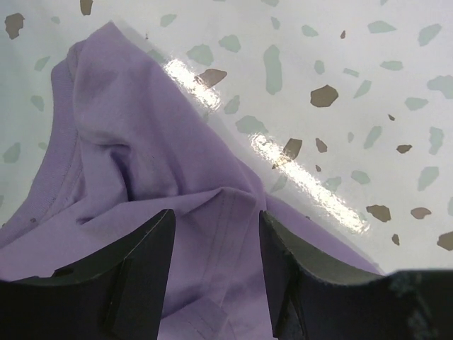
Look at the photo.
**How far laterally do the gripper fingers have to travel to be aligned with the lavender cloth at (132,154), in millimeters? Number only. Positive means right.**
-52

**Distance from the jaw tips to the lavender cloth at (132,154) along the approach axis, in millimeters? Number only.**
41

